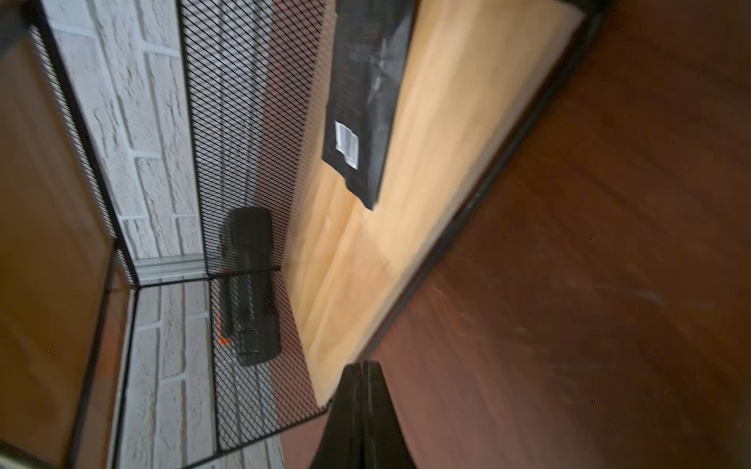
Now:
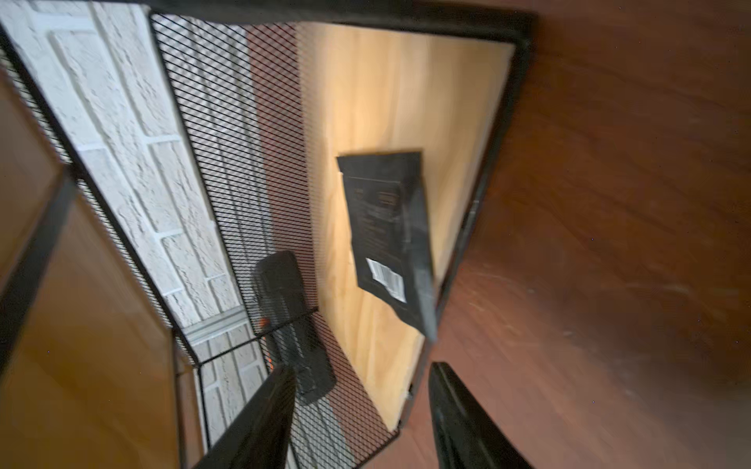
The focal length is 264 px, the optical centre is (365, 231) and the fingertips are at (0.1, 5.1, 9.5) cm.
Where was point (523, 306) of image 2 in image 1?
[482, 296]
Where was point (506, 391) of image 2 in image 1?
[444, 382]
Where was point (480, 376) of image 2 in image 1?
[422, 364]
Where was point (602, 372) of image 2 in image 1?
[545, 377]
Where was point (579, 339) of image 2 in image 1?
[532, 338]
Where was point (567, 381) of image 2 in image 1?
[505, 379]
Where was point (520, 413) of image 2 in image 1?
[452, 407]
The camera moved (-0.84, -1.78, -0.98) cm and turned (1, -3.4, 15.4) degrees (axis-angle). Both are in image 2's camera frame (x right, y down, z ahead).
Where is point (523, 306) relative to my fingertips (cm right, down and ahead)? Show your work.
Same point in image 1: (482, 296)
Lens distortion: small
Corrected for the turn = (482, 296) rotated by (-1, 3.4, -15.4) degrees = (516, 266)
Disparity in y = 266 - 306 = -40 px
Pixels from centre = 266 - 231 = 35 px
Depth = (focal length · move down - pixels from centre · move ahead) / disparity = (264 · (-1.78) - 35 · (-0.98)) / (-40) = (-469.92 - (-34.3)) / (-40) = -435.62 / (-40) = 10.9 cm
Right of the camera ≈ 6.6 cm
Down from the camera ≈ 2.9 cm
From the fingertips = (right, down, depth) - fingertips = (6.6, 2.9, 10.9) - (0.1, 5.1, 9.5) = (6.5, -2.2, 1.4) cm
Between the fingers? no
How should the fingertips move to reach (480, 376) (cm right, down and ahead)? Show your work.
Same point in image 1: (422, 364)
Lens distortion: small
Corrected for the turn = (422, 364) rotated by (-1, 3.4, -15.4) degrees = (474, 350)
Disparity in y = 350 - 376 = -26 px
Pixels from centre = 350 - 231 = 119 px
Depth = (focal length · move down - pixels from centre · move ahead) / disparity = (264 · (-1.78) - 119 · (-0.98)) / (-26) = (-469.92 - (-116.62)) / (-26) = -353.3 / (-26) = 13.6 cm
Right of the camera ≈ 6.0 cm
Down from the camera ≈ 7.0 cm
From the fingertips = (right, down, depth) - fingertips = (6.0, 7.0, 13.6) - (0.1, 5.1, 9.5) = (5.9, 1.9, 4.1) cm
Between the fingers? no
